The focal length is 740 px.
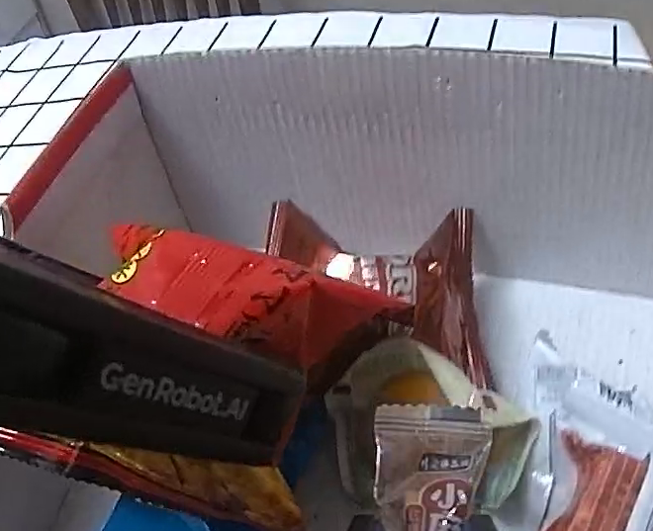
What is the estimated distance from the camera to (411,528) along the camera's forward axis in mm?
132

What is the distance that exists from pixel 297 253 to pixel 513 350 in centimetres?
9.2

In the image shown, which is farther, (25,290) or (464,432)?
(464,432)

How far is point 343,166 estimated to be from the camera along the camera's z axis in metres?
0.292

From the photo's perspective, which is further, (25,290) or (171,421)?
(171,421)

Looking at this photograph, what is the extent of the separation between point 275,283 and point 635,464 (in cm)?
10.5

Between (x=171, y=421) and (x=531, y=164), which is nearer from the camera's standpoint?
(x=171, y=421)

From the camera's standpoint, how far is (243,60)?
27.0cm

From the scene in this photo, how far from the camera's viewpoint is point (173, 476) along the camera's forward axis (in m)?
0.178

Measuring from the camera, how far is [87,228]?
10.91 inches

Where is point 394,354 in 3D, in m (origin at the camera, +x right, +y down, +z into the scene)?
(0.021, 0.028, 0.232)

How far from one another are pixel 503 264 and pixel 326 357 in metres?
0.122

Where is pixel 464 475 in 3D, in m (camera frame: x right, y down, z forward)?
(0.027, 0.041, 0.139)

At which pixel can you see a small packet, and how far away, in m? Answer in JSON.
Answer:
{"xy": [433, 528], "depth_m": 0.131}

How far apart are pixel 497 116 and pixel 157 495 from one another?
0.167 meters

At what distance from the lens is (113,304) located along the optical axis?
0.097 m

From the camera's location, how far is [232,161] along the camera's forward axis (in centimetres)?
30.9

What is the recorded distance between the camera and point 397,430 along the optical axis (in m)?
0.146
